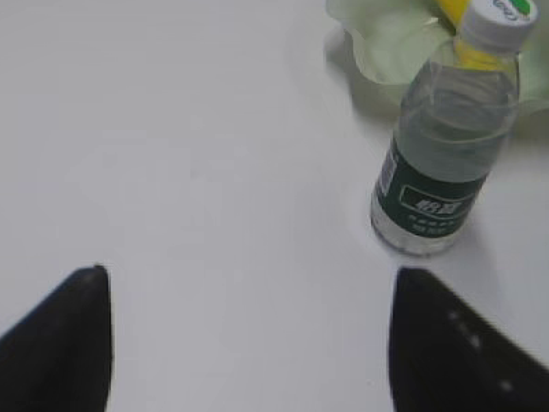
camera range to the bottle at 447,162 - 353 mm
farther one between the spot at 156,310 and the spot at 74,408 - the spot at 156,310
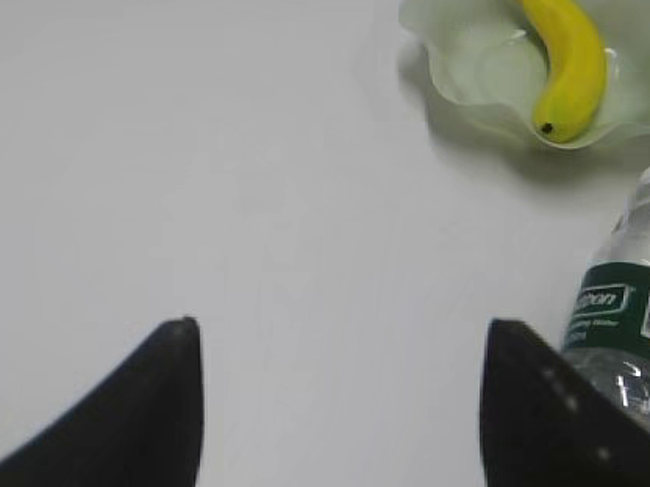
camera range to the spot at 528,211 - 461 mm
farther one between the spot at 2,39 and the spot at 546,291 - the spot at 2,39
